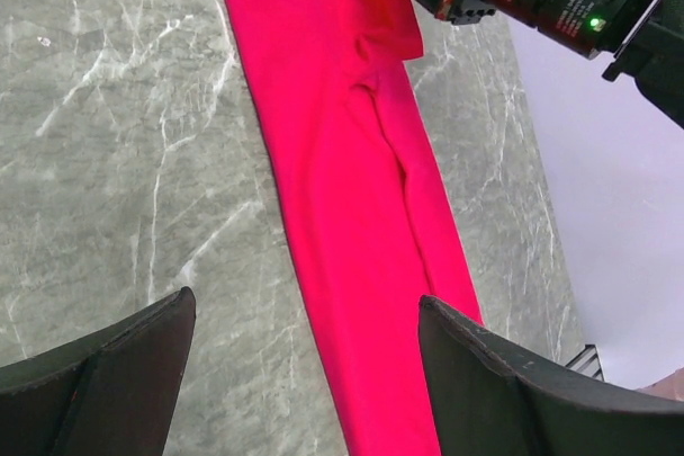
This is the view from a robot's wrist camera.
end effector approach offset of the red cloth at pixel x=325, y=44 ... 37.1 cm
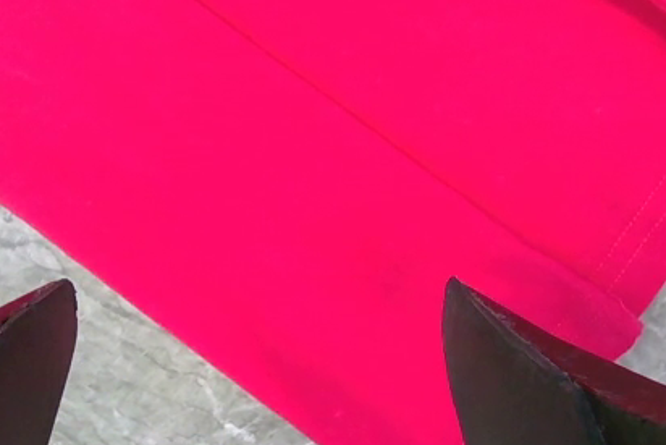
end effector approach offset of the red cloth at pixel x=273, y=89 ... 10.4 cm
